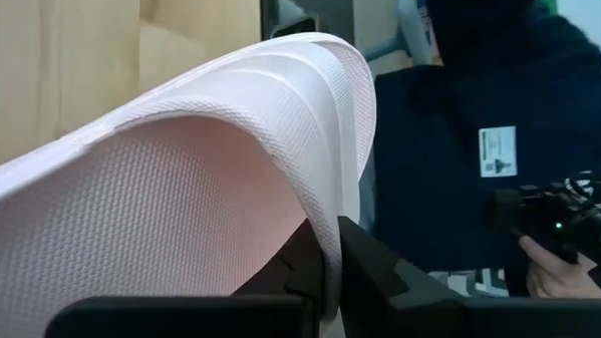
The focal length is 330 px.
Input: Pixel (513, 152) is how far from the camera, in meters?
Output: ~0.649 meters.
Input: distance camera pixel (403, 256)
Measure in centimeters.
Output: ~67.9 centimeters.
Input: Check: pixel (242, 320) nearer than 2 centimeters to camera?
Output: No.
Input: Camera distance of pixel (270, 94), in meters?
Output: ~0.096 meters.
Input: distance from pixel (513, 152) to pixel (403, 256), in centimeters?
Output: ~30.5 centimeters.
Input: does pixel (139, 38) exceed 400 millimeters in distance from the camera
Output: No.
